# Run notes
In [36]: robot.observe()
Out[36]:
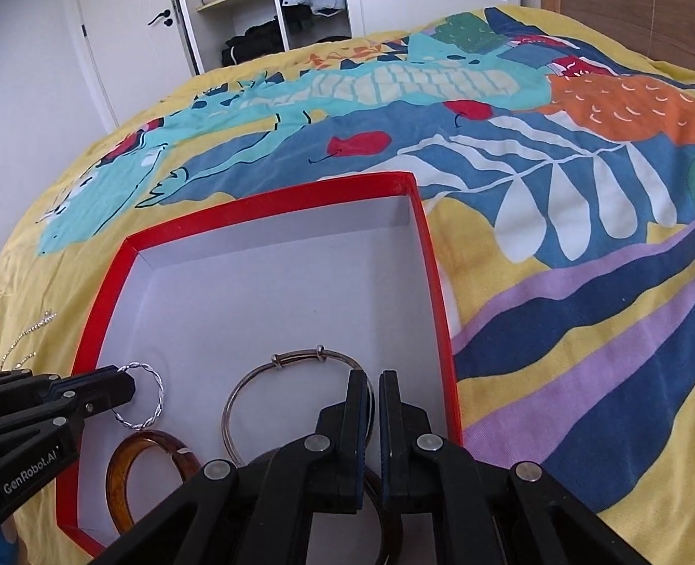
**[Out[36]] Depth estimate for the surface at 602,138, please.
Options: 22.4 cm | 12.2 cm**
22.4 cm

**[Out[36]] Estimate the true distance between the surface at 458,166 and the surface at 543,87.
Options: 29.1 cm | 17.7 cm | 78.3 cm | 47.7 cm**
29.1 cm

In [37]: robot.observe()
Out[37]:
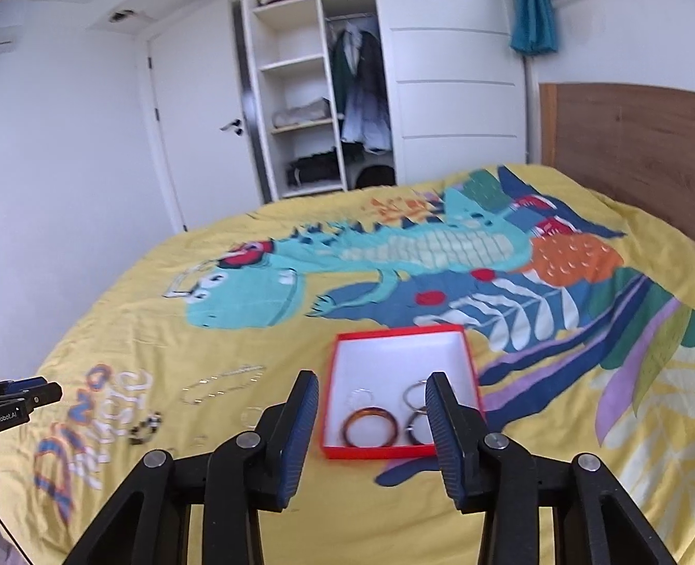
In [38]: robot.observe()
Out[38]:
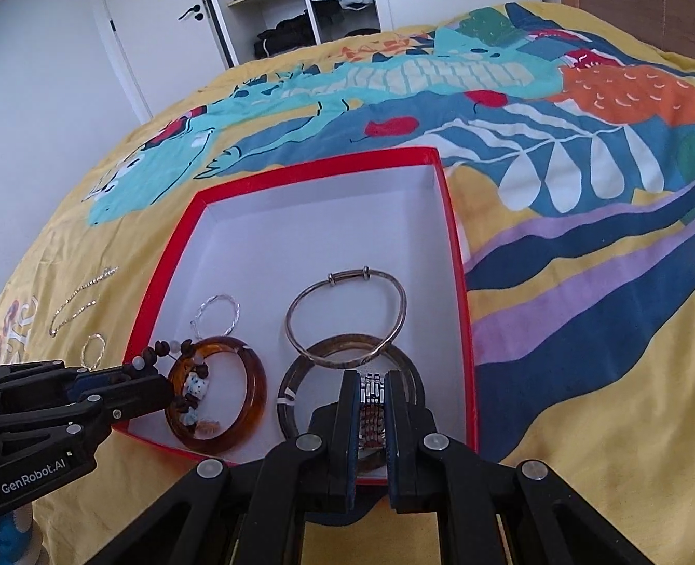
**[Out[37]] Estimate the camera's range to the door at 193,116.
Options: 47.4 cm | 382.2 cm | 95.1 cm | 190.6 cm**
190.6 cm

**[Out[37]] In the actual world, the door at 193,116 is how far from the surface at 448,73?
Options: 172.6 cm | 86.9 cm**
172.6 cm

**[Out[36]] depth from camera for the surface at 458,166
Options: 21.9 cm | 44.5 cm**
21.9 cm

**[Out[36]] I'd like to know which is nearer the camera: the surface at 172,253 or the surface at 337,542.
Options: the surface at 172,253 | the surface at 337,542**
the surface at 337,542

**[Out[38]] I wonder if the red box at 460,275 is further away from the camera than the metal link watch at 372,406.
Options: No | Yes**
Yes

